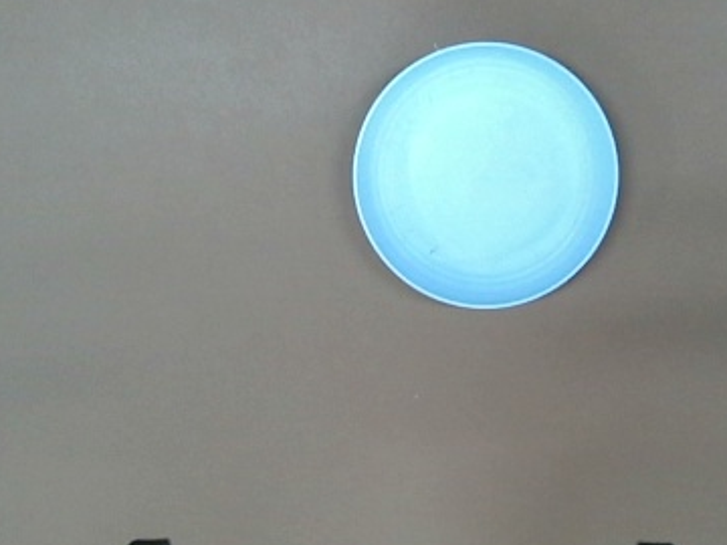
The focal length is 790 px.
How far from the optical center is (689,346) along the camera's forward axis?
0.60 meters

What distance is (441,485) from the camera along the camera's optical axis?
0.66 m

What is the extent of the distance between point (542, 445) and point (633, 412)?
80 millimetres

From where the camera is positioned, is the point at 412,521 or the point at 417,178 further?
the point at 412,521

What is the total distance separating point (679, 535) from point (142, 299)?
1.626 feet

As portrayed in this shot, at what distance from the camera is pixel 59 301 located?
2.261 feet

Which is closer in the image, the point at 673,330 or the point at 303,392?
the point at 673,330

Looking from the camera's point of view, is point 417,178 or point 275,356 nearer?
point 417,178

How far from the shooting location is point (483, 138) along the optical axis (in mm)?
595

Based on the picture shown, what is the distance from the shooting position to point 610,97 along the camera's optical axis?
0.58 metres

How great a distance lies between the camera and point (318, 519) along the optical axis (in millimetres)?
689

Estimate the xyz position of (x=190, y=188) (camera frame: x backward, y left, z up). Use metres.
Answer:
(-0.649, 0.137, 0.067)

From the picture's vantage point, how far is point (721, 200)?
0.58 metres

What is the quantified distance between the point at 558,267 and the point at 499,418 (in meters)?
0.14

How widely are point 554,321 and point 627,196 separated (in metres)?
0.11

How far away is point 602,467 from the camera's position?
2.081 feet

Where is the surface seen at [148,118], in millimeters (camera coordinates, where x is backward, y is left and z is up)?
(-644, 168, 122)
